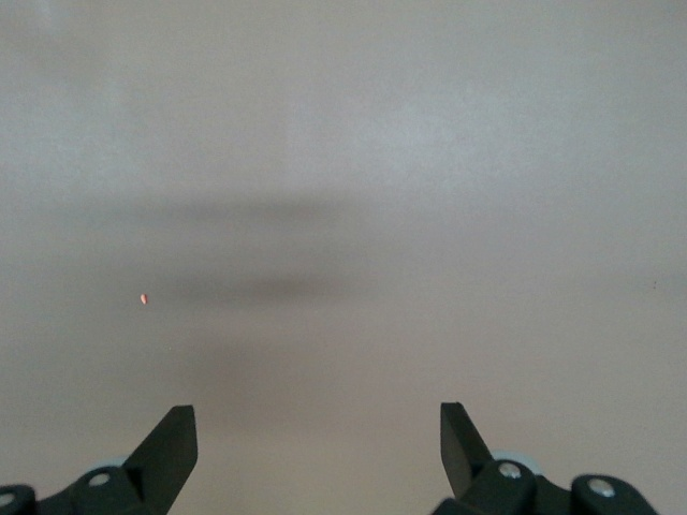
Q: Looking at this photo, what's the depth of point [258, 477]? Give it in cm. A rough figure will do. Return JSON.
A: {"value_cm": 61}
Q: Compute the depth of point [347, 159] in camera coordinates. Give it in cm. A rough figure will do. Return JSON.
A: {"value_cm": 51}
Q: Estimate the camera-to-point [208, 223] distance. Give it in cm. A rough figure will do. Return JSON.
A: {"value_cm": 54}
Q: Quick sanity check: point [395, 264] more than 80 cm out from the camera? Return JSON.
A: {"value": false}
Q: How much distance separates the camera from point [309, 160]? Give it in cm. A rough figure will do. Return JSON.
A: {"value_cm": 51}
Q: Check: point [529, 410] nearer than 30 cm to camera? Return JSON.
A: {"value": false}
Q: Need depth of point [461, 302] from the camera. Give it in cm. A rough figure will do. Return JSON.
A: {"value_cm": 54}
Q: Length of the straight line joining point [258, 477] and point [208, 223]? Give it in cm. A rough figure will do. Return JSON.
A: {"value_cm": 38}
